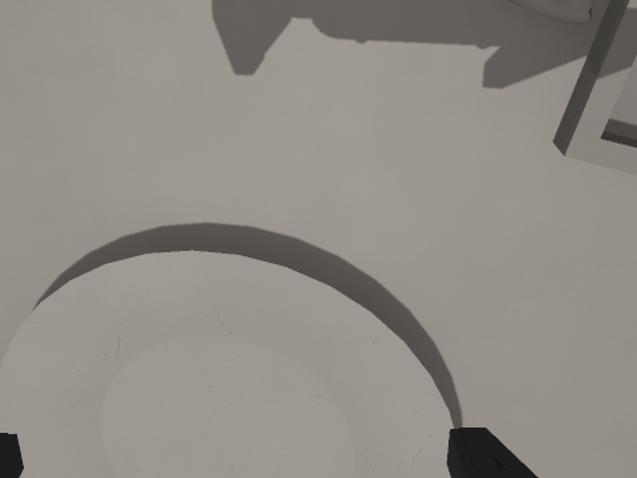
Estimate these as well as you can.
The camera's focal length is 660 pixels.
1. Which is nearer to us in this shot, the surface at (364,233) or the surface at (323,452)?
surface at (364,233)
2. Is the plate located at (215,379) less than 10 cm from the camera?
No
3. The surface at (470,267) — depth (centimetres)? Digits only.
23.1
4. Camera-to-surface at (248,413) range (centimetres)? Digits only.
26.1
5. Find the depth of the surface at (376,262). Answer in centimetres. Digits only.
23.4
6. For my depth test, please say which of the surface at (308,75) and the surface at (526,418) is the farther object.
surface at (526,418)
